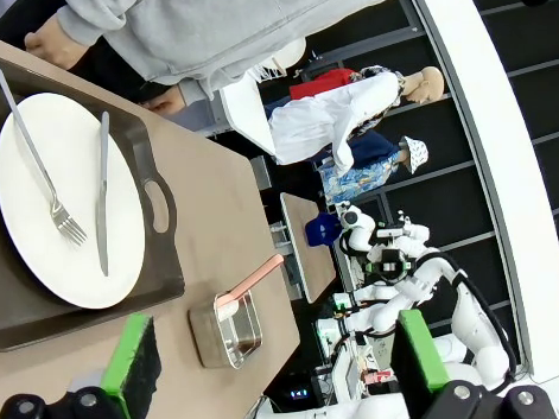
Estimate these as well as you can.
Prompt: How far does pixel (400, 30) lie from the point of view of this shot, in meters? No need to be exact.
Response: Around 4.80 m.

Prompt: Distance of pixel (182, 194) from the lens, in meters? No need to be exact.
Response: Around 0.78 m.

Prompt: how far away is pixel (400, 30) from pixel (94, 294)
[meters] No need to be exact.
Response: Around 5.20 m.

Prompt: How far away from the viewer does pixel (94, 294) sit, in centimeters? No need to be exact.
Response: Around 43 cm.

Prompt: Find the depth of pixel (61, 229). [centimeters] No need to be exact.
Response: Around 42 cm.

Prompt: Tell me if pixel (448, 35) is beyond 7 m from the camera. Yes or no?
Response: No.

